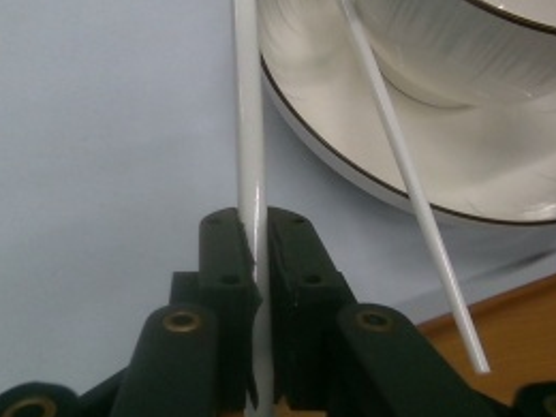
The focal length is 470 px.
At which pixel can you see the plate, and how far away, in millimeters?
(503, 163), 232 millimeters

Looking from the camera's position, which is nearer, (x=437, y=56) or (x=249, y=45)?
(x=249, y=45)

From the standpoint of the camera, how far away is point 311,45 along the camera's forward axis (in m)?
0.24

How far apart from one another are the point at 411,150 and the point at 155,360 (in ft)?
0.59

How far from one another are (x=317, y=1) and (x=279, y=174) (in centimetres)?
10.7

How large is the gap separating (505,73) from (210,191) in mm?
119

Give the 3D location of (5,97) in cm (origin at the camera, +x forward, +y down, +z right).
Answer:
(18.2, -4.7, -11.5)

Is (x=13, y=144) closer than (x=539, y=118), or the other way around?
(x=13, y=144)

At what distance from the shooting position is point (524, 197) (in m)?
0.22

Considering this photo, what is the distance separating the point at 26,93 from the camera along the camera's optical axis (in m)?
0.19

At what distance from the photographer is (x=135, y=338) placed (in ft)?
0.48

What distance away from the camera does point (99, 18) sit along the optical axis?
0.22 m

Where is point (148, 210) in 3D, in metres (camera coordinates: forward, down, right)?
(0.174, 0.001, -0.050)

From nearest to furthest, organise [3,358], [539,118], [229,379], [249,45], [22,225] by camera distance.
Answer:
[229,379] < [249,45] < [3,358] < [22,225] < [539,118]

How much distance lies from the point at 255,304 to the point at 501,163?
18.8cm

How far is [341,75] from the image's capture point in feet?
0.77

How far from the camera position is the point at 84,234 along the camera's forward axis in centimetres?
16.1

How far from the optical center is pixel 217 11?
24.6 cm
